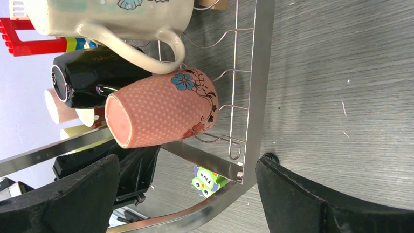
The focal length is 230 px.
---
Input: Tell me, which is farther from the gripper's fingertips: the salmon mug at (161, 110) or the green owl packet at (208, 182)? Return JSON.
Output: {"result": "green owl packet"}
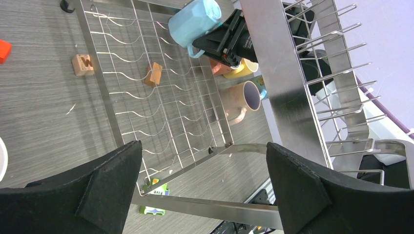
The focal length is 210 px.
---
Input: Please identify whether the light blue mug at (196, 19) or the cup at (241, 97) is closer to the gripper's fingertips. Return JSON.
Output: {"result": "light blue mug"}
